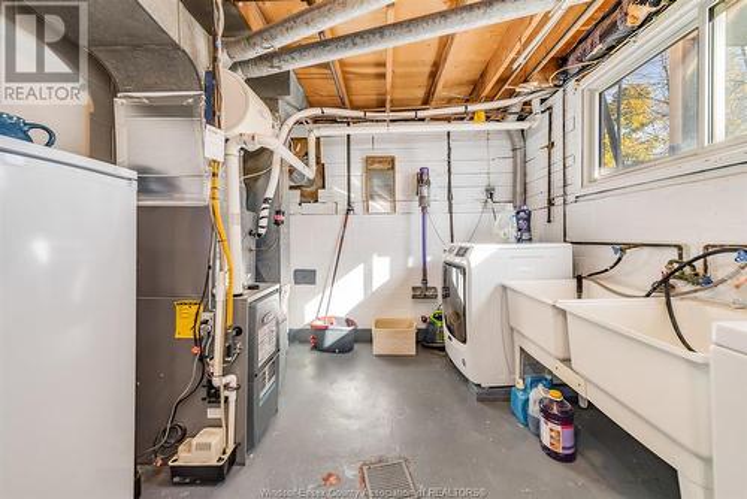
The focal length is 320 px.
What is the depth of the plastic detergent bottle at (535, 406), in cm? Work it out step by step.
Endpoints: (542, 383), (531, 432)
True size: about 30.3 cm
Size in the image = sqrt((542 - 531)^2 + (432 - 383)^2) = 50 px
Depth = focal length * true size / size in the image = 320 * 30.3 / 50 = 193.9 cm
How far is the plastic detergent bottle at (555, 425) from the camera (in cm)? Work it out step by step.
Endpoints: (557, 389), (557, 461)
True size: about 38.0 cm
Size in the image = 461 - 389 = 72 px
Depth = focal length * true size / size in the image = 320 * 38.0 / 72 = 168.9 cm
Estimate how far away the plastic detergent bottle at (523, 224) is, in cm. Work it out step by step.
Endpoints: (523, 206), (523, 242)
True size: about 32.8 cm
Size in the image = 242 - 206 = 36 px
Depth = focal length * true size / size in the image = 320 * 32.8 / 36 = 291.6 cm
